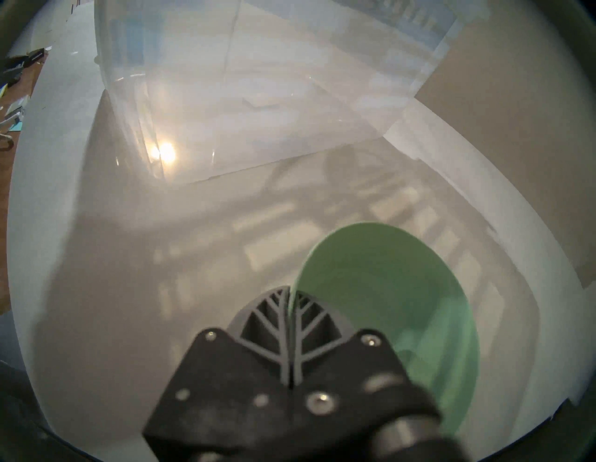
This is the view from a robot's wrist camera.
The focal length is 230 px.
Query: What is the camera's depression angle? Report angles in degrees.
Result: 50
